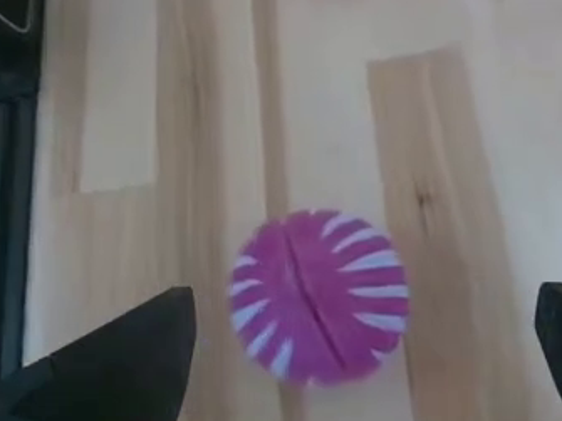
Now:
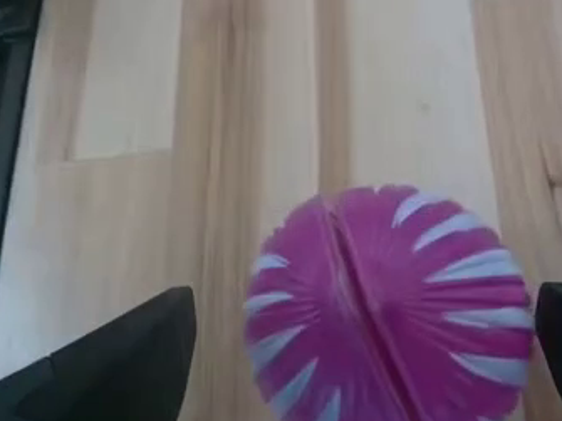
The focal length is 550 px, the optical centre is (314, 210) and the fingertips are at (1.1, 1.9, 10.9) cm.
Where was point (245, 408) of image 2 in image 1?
[226, 355]
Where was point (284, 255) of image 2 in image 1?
[253, 256]
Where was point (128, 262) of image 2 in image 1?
[128, 267]
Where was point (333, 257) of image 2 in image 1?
[286, 258]
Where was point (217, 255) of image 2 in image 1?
[196, 257]
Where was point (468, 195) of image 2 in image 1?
[366, 208]
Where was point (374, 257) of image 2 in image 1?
[309, 257]
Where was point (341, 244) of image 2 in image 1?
[290, 249]
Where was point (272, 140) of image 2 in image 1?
[231, 174]
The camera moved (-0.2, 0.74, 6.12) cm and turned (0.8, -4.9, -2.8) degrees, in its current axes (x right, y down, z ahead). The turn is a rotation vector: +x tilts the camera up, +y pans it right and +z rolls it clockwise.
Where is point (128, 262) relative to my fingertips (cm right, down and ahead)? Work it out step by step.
Match in image 1: (128, 267)
Lens distortion: small
Corrected for the turn = (128, 267) rotated by (-0.8, 4.9, 2.8) degrees = (176, 265)
Parallax in x = 176 - 128 = 48 px
Pixels from centre = 176 - 314 = -138 px
Depth = (focal length * move right - pixels from centre * move ahead) / parallax = (550 * (-0.2) - (-138) * 6.12) / 48 = (-110 - (-844.56)) / 48 = 734.56 / 48 = 15.3 cm
Right of the camera = (x - centre x) * depth / focal length = (128 - 314) * 15.3 / 550 = -5.2 cm
Down from the camera = (y - centre y) * depth / focal length = (262 - 210) * 15.3 / 550 = 1.4 cm
From the fingertips = (right, down, depth) - fingertips = (-5.2, 1.4, 15.3) - (1.1, 1.9, 10.9) = (-6.3, -0.5, 4.4) cm
Between the fingers? no
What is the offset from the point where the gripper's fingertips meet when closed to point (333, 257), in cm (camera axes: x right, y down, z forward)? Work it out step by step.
Match in image 1: (286, 258)
Lens distortion: small
Corrected for the turn = (286, 258) rotated by (-0.8, 4.9, 2.8) degrees = (331, 265)
Parallax in y = 265 - 257 = 8 px, too small to triangulate
Depth: about 9.4 cm
Right of the camera = (x - centre x) * depth / focal length = (333 - 314) * 9.4 / 550 = 0.3 cm
Down from the camera = (y - centre y) * depth / focal length = (257 - 210) * 9.4 / 550 = 0.8 cm
From the fingertips = (right, down, depth) - fingertips = (0.3, 0.8, 9.4) - (1.1, 1.9, 10.9) = (-0.8, -1.1, -1.5) cm
Between the fingers? maybe
